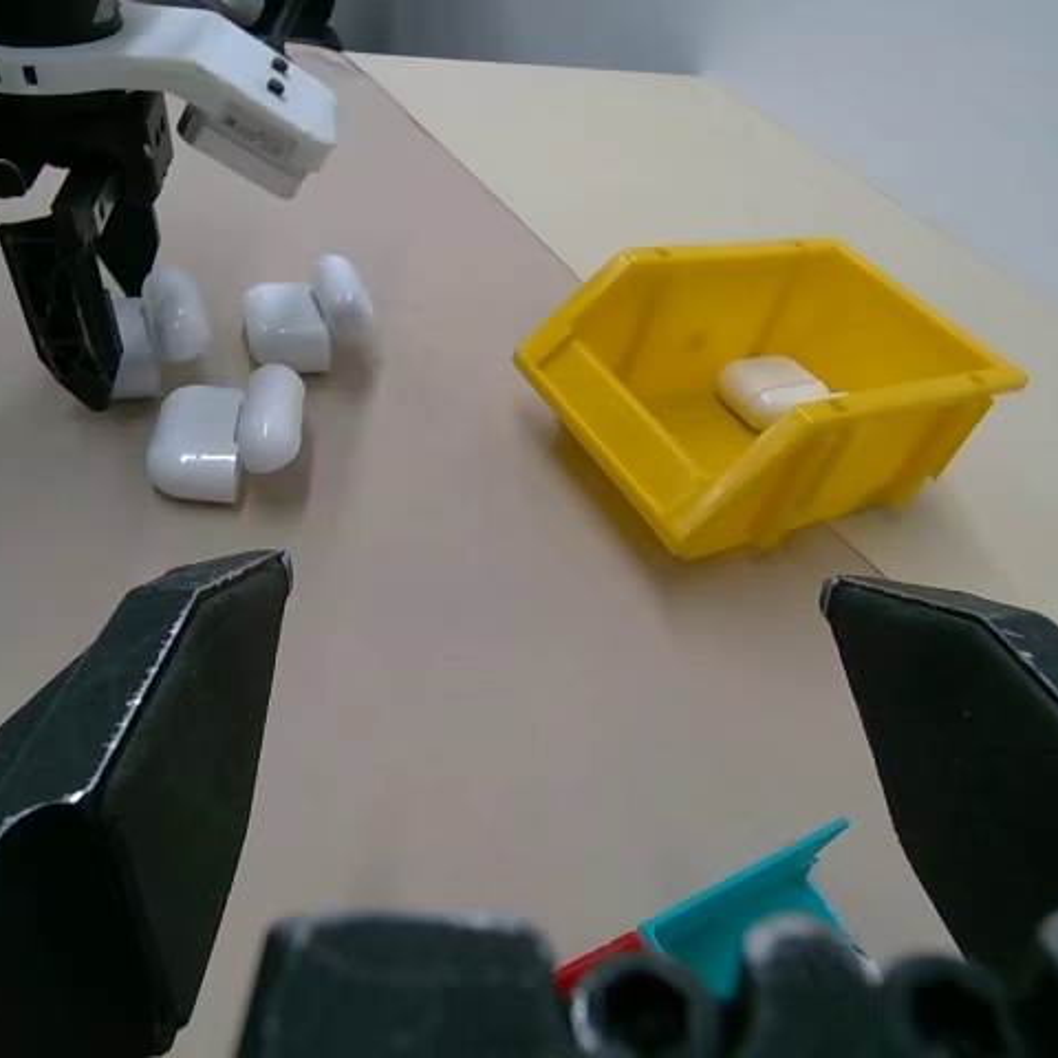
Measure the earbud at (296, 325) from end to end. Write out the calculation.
Physical size ≈ 5.1 cm
Endpoints: (250, 346), (367, 295)
Apparent size = √((367 - 250)² + (346 - 295)²) = 128 px
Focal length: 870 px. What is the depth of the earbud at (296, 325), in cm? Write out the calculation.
Depth = focal length · physical size / apparent size = 870 · 5.1 / 128 = 34.7 cm
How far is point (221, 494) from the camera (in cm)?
28.5
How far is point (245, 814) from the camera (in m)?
0.085
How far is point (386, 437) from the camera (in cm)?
33.6
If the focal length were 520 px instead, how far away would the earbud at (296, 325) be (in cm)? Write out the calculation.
Depth = focal length · physical size / apparent size = 520 · 5.1 / 128 = 20.7 cm
